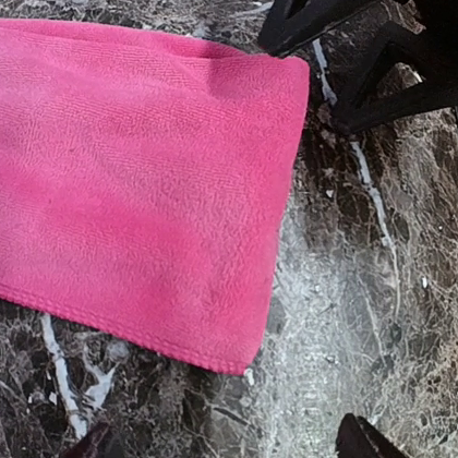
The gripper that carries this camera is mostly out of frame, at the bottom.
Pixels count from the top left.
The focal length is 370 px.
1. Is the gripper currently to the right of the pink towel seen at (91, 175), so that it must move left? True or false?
true
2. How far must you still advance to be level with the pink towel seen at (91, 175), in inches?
3.6 inches
